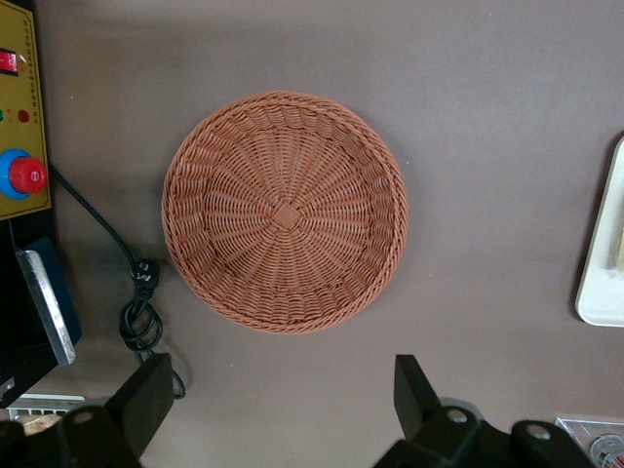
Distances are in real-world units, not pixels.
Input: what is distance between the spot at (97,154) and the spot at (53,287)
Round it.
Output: ~0.18 m
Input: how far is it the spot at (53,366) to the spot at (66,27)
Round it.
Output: ~0.43 m
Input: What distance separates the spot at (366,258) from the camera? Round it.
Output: ~0.49 m
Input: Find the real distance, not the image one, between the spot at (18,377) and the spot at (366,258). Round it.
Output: ~0.45 m
